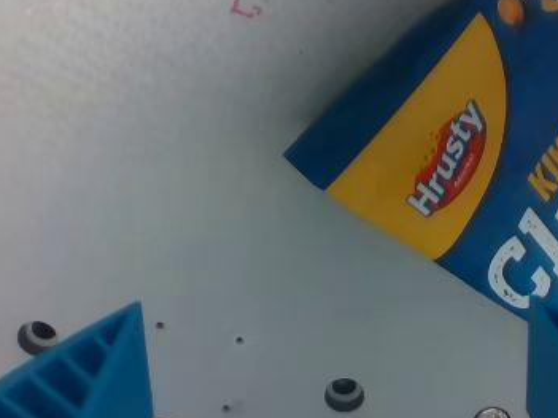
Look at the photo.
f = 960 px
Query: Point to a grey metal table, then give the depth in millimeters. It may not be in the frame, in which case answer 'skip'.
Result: (x=131, y=148), 474 mm
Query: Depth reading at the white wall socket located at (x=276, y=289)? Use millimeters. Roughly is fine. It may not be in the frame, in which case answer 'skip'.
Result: skip
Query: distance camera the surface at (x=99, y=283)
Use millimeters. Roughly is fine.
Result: 506 mm
